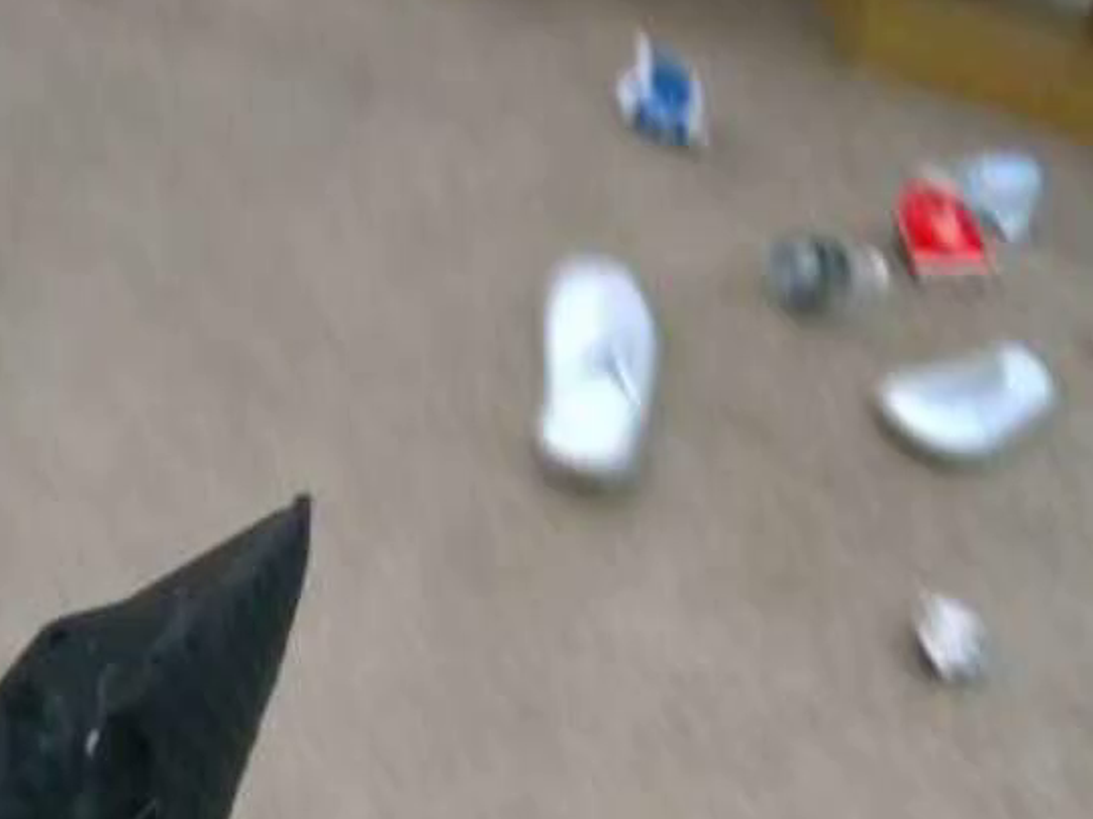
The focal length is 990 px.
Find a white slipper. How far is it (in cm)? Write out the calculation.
Position in the image: (603, 344)
Opposite edges: (546, 365), (655, 372)
Size in pixels = sqrt((655 - 546)^2 + (372 - 365)^2) = 109 px
Actual size: about 9.9 cm
Distance = focal length * actual size / size in pixels = 990 * 9.9 / 109 = 89.9 cm
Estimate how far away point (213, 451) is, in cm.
73.5
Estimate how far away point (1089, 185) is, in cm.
157.8
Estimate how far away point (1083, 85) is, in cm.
167.0
